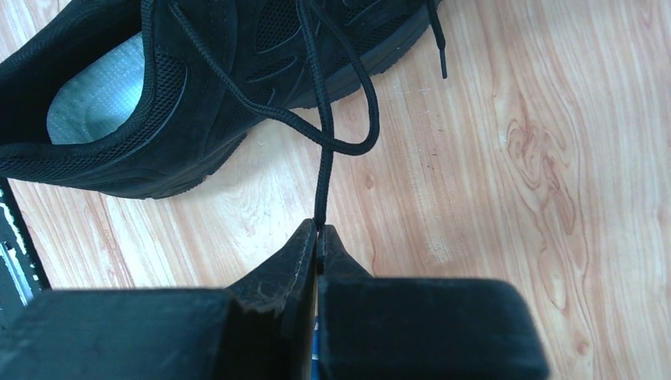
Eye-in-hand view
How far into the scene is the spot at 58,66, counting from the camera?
0.159 m
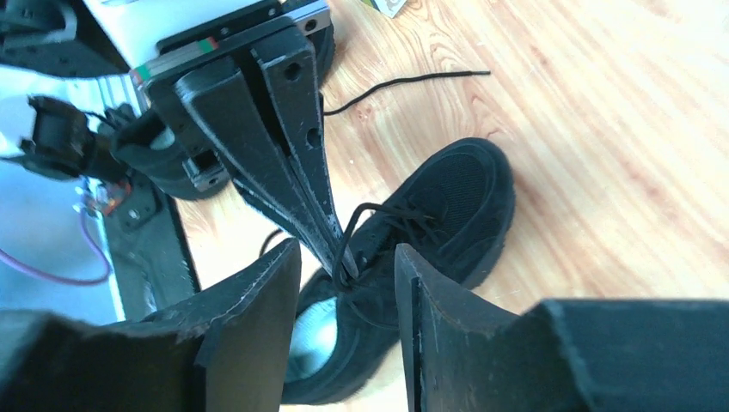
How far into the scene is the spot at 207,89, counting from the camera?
0.125 m
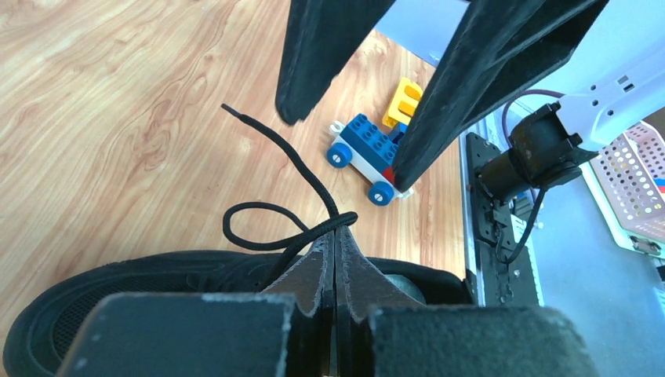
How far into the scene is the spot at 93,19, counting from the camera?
0.330 m
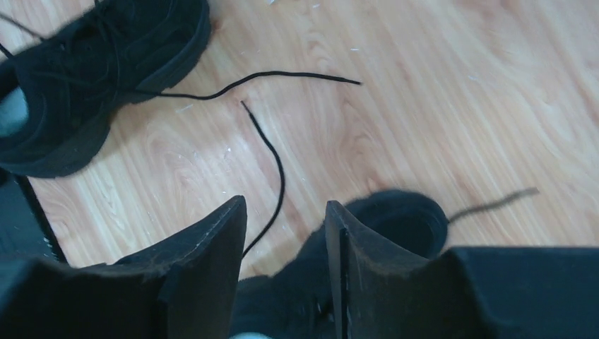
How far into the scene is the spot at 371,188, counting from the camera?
0.324 m
